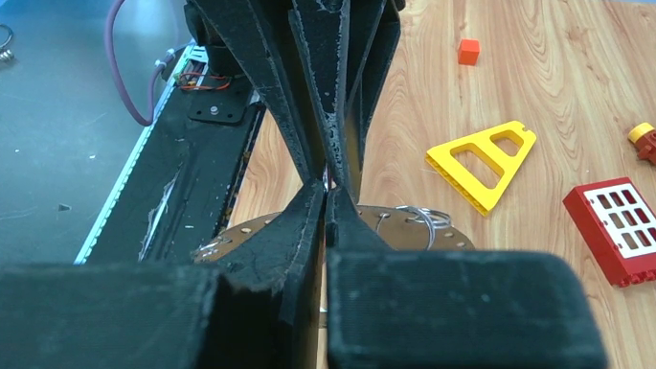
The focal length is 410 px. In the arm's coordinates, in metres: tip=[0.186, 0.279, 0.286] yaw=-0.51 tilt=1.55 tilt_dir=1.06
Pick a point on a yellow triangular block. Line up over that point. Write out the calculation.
Yellow triangular block: at (481, 196)
Where the gripper would land: (324, 351)
Error right in the image ≈ 0.163 m
Error up in the image ≈ 0.151 m
Image right, in the arm's axes = (cos(yaw), sin(yaw)) = (cos(-0.51), sin(-0.51)) = (0.873, -0.488)
Image up, in the arm's axes = (-sin(yaw), cos(yaw)) = (0.488, 0.873)
Move = error right * image right + error up * image up = 0.163 * (0.873, -0.488) + 0.151 * (0.488, 0.873) = (0.216, 0.052) m
Target = tip + move = (0.186, 0.279) + (0.216, 0.052) = (0.402, 0.331) m
Length of the move = sqrt(0.216^2 + 0.052^2) = 0.222 m
Already lined up (within 0.02 m)? 0.222 >= 0.02, so no
